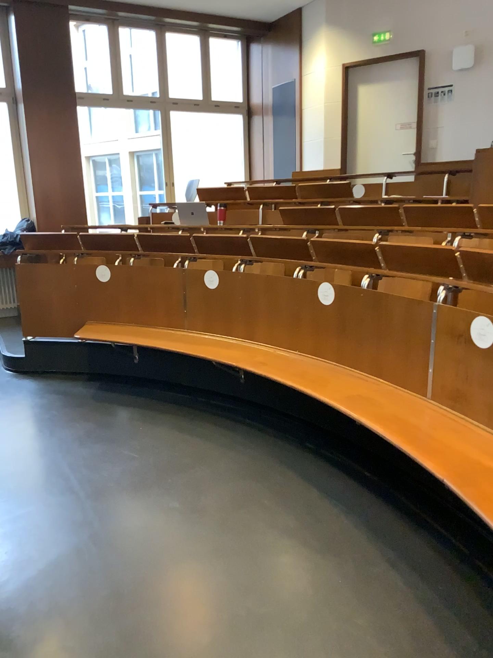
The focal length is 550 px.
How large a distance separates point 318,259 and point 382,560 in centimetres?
189

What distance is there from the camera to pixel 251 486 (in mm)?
2912

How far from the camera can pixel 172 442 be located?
11.4 feet

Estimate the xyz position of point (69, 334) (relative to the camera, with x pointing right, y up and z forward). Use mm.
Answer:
(-1564, -110, 4855)

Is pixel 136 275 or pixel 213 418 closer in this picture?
pixel 213 418

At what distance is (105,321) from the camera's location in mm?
4656

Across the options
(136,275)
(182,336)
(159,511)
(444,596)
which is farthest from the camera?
(136,275)

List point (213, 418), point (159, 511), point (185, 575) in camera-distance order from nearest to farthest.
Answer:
1. point (185, 575)
2. point (159, 511)
3. point (213, 418)

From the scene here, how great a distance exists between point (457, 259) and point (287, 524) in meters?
1.51

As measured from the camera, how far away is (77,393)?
435cm

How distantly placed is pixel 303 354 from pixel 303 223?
145 cm

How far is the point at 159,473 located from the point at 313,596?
4.07ft

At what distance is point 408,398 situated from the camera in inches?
109

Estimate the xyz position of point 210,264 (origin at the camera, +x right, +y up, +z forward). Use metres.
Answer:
(-0.26, 0.43, 4.09)

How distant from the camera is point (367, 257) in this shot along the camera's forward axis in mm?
3252

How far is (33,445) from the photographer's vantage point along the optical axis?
346 cm

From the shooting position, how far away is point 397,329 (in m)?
2.90

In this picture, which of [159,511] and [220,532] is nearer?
[220,532]

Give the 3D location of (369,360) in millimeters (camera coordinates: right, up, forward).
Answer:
(710, -217, 3123)

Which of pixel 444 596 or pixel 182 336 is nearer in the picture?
pixel 444 596

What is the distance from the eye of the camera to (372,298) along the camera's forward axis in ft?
9.97

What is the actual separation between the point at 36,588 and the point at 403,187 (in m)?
4.18

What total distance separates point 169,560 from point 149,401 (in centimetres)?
193
